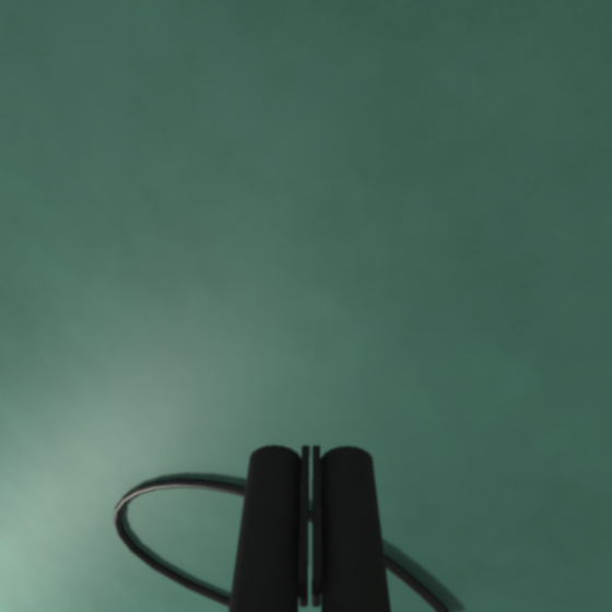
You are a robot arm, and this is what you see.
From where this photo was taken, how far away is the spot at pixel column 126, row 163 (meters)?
Depth: 0.16 m.
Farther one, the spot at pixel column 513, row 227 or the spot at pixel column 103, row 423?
The spot at pixel column 103, row 423 is deeper.
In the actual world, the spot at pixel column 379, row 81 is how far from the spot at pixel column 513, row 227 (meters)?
Estimated: 0.06 m.
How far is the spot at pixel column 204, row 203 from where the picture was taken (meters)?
About 0.16 m from the camera.
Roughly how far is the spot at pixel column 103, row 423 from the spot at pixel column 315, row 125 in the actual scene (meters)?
About 0.20 m apart.
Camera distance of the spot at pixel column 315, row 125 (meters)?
Maybe 0.13 m.
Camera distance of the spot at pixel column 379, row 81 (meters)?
About 0.12 m.
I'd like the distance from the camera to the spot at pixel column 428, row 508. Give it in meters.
About 0.18 m.
